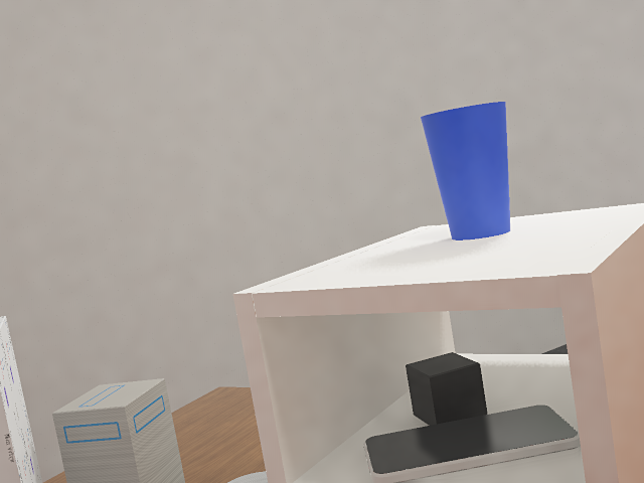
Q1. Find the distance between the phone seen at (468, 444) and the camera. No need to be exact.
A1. 483mm

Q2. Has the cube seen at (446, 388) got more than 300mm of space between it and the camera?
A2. Yes

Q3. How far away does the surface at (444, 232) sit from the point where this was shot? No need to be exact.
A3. 641mm

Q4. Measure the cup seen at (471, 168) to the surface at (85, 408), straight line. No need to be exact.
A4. 387mm

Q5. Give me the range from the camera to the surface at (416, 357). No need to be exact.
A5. 662mm

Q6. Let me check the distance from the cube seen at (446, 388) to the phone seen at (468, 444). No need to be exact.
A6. 59mm

